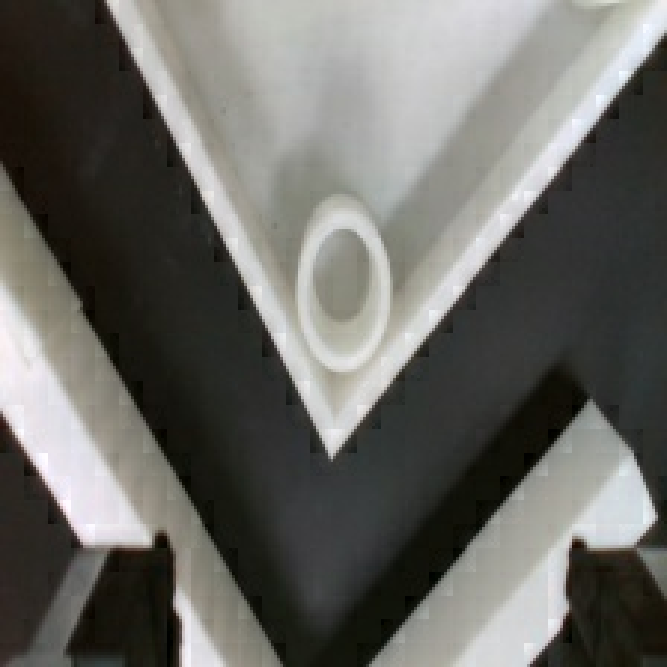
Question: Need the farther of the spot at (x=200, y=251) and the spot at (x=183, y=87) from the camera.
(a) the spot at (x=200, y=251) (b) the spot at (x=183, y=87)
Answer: a

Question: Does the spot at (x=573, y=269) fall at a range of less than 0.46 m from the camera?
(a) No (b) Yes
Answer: b

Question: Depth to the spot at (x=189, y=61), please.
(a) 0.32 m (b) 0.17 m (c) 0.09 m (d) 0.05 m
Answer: b

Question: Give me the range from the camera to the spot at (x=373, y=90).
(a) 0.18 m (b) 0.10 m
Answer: a

